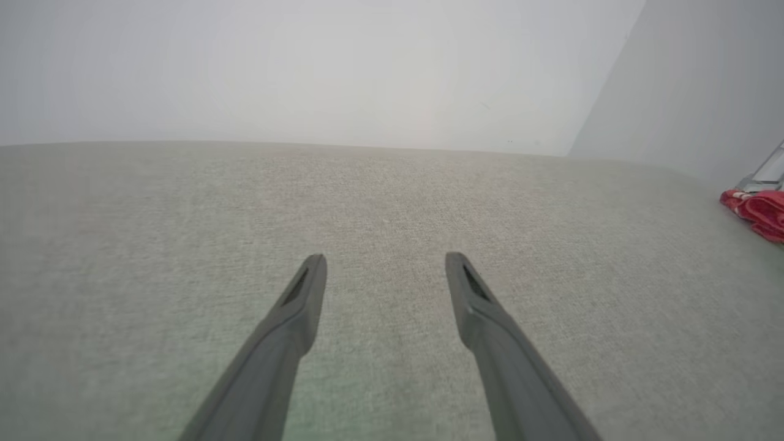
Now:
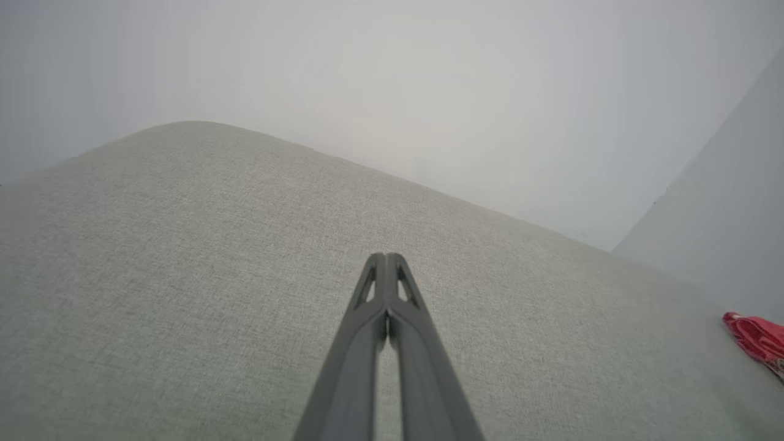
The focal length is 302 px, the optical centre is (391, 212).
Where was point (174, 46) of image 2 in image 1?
out of view
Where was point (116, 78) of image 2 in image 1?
out of view
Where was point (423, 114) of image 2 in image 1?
[294, 42]
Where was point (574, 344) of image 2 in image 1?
[598, 357]
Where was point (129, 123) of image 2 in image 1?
out of view
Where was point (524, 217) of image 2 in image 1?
[466, 142]
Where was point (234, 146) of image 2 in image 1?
out of view
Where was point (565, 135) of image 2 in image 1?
[488, 23]
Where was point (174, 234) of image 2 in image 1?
out of view
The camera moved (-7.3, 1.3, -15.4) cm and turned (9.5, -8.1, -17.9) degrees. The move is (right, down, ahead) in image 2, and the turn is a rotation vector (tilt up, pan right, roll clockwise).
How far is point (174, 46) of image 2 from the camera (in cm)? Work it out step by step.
Match in image 1: out of view, so can't triangulate
Depth by eye ≈ 58.0 cm
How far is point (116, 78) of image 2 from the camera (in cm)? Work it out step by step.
Match in image 1: out of view, so can't triangulate
Depth by eye ≈ 61.1 cm
